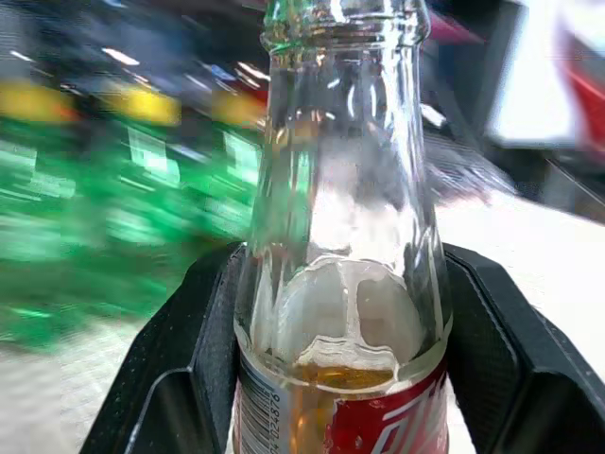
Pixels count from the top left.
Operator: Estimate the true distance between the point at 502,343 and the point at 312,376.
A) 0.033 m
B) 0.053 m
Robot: A)
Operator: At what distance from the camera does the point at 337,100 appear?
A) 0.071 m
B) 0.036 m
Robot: A)
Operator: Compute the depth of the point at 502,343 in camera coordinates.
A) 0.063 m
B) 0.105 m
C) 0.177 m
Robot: A)
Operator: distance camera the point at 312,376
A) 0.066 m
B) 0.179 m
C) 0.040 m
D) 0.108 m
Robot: A)
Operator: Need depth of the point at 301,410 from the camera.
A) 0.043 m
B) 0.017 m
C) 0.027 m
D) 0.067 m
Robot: D)
